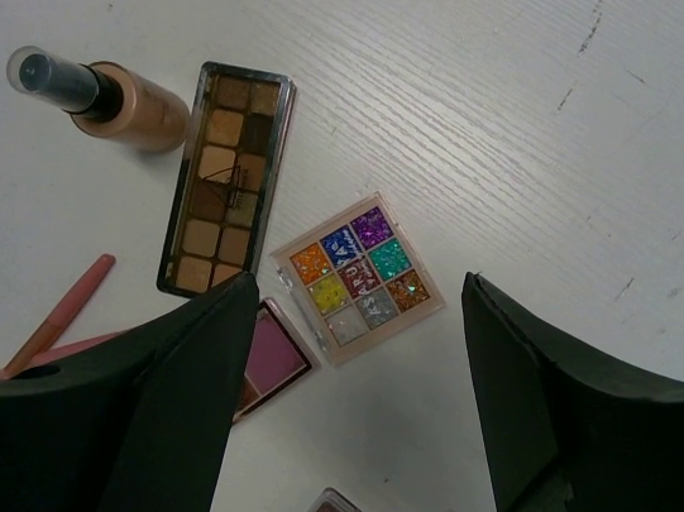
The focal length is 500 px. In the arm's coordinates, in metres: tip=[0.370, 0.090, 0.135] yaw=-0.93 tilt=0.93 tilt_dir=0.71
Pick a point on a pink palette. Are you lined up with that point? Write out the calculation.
Pink palette: pixel (274, 354)
Going straight down, the gripper lands at: (387, 270)
Error right in the image ≈ -0.062 m
Error up in the image ≈ -0.046 m
Image right, in the arm's axes = (cos(yaw), sin(yaw)) = (cos(-0.93), sin(-0.93)) = (0.598, -0.802)
Image up, in the arm's axes = (-sin(yaw), cos(yaw)) = (0.802, 0.598)
Move = error right · image right + error up · image up = -0.062 · (0.598, -0.802) + (-0.046) · (0.802, 0.598) = (-0.074, 0.022) m
Goal = tip + move = (0.370, 0.090) + (-0.074, 0.022) = (0.296, 0.112) m
Distance to move = √((-0.074)² + 0.022²) = 0.077 m
Lined up (within 0.02 m)? 0.077 ≥ 0.02, so no
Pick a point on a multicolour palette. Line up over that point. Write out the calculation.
Multicolour palette: pixel (366, 257)
Going straight down, the gripper lands at: (387, 270)
Error right in the image ≈ -0.012 m
Error up in the image ≈ 0.008 m
Image right, in the arm's axes = (cos(yaw), sin(yaw)) = (cos(-0.93), sin(-0.93)) = (0.598, -0.802)
Image up, in the arm's axes = (-sin(yaw), cos(yaw)) = (0.802, 0.598)
Move = error right · image right + error up · image up = -0.012 · (0.598, -0.802) + 0.008 · (0.802, 0.598) = (-0.001, 0.014) m
Goal = tip + move = (0.370, 0.090) + (-0.001, 0.014) = (0.369, 0.104) m
Distance to move = √((-0.001)² + 0.014²) = 0.014 m
Lined up before the move (within 0.02 m)? 0.014 < 0.02, so yes
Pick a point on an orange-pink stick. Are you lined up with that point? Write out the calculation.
Orange-pink stick: pixel (62, 314)
Going straight down, the gripper lands at: (387, 270)
Error right in the image ≈ -0.188 m
Error up in the image ≈ -0.027 m
Image right, in the arm's axes = (cos(yaw), sin(yaw)) = (cos(-0.93), sin(-0.93)) = (0.598, -0.802)
Image up, in the arm's axes = (-sin(yaw), cos(yaw)) = (0.802, 0.598)
Move = error right · image right + error up · image up = -0.188 · (0.598, -0.802) + (-0.027) · (0.802, 0.598) = (-0.134, 0.135) m
Goal = tip + move = (0.370, 0.090) + (-0.134, 0.135) = (0.236, 0.225) m
Distance to move = √((-0.134)² + 0.135²) = 0.190 m
Lined up (within 0.02 m)? 0.190 ≥ 0.02, so no
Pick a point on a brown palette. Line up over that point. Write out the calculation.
Brown palette: pixel (228, 180)
Going straight down, the gripper lands at: (387, 270)
Error right in the image ≈ -0.088 m
Error up in the image ≈ 0.049 m
Image right, in the arm's axes = (cos(yaw), sin(yaw)) = (cos(-0.93), sin(-0.93)) = (0.598, -0.802)
Image up, in the arm's axes = (-sin(yaw), cos(yaw)) = (0.802, 0.598)
Move = error right · image right + error up · image up = -0.088 · (0.598, -0.802) + 0.049 · (0.802, 0.598) = (-0.013, 0.100) m
Goal = tip + move = (0.370, 0.090) + (-0.013, 0.100) = (0.357, 0.190) m
Distance to move = √((-0.013)² + 0.100²) = 0.101 m
Lined up before the move (within 0.02 m)? 0.101 ≥ 0.02, so no
